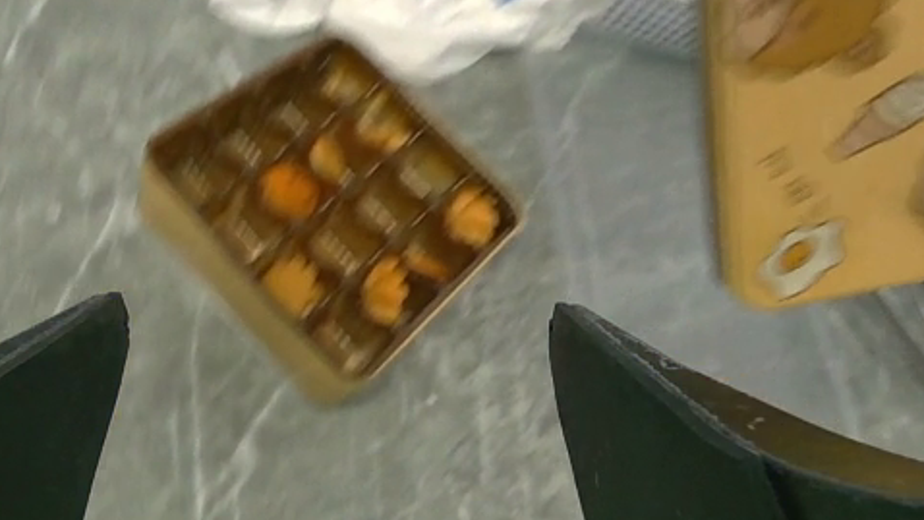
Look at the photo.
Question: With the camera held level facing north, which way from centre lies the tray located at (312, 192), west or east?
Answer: west

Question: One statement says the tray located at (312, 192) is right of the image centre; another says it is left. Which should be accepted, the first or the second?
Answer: the second

